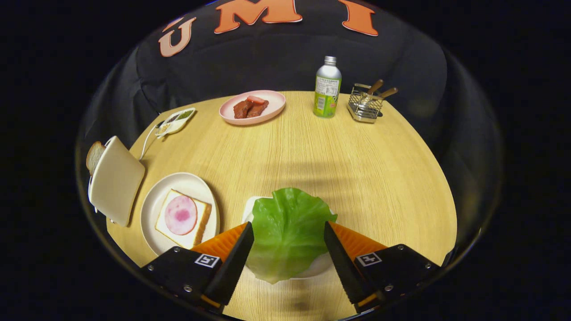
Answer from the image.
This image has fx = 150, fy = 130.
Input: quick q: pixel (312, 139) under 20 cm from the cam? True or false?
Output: False
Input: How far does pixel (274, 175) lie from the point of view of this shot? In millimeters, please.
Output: 252 mm
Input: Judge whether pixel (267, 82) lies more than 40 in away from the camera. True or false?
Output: False
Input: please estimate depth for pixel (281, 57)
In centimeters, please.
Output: 42 cm
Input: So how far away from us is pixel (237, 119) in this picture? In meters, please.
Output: 0.33 m
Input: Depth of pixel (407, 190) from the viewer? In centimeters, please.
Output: 21 cm
